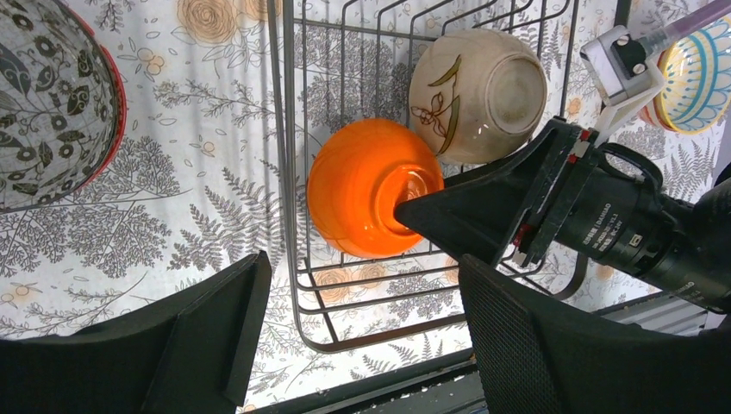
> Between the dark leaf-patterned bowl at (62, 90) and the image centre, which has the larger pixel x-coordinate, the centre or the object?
the centre
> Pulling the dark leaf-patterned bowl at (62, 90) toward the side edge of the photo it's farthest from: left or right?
right
